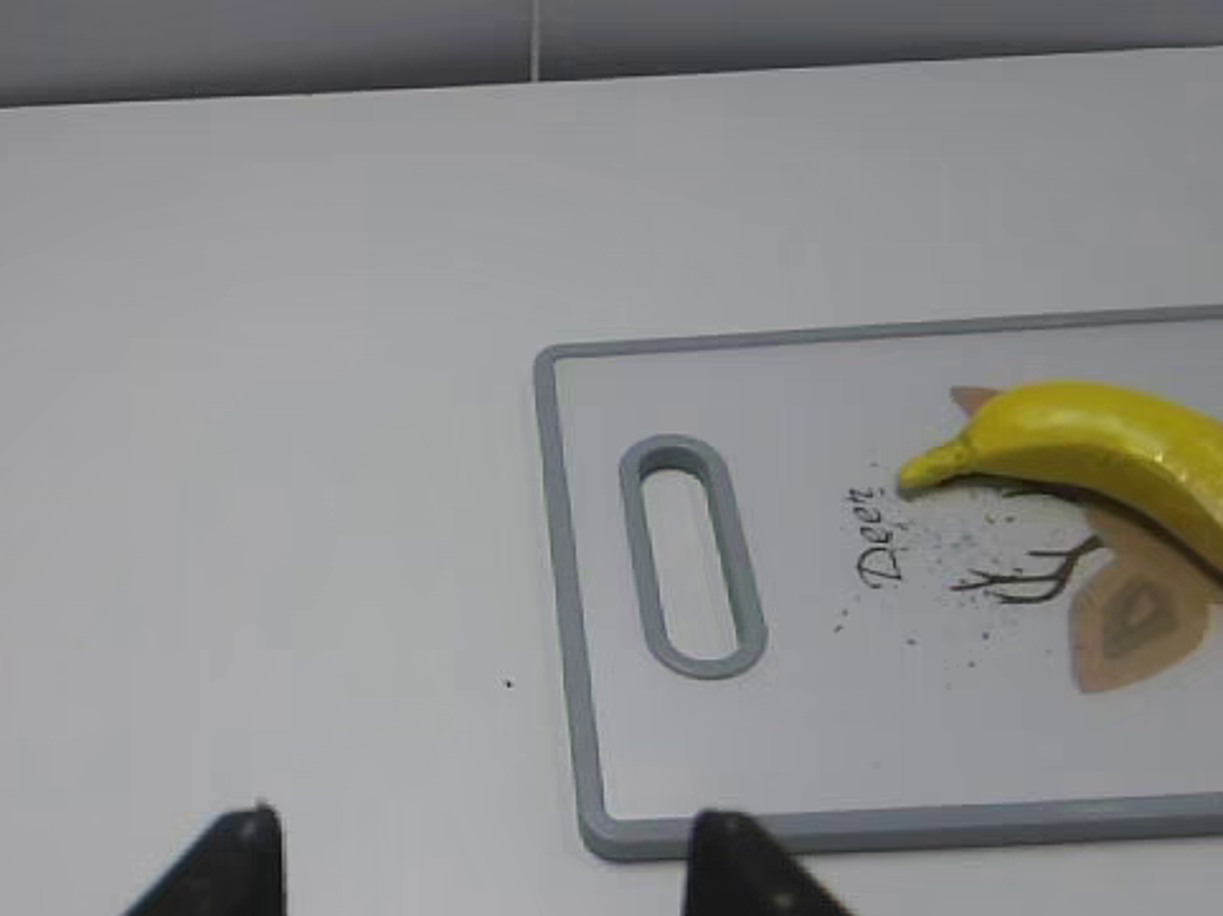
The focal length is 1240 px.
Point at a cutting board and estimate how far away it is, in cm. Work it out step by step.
Pixel: (846, 660)
Edge pixels: (555, 604), (1201, 570)
Apparent size = sqrt((1201 - 555)^2 + (604 - 570)^2) = 647 px
Real size: about 21.6 cm
Distance = focal length * real size / apparent size = 1240 * 21.6 / 647 = 41.4 cm
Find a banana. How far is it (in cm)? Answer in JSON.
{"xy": [1127, 445], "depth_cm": 42.0}
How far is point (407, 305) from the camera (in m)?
0.55
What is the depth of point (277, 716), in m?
0.41
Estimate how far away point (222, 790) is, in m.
0.39
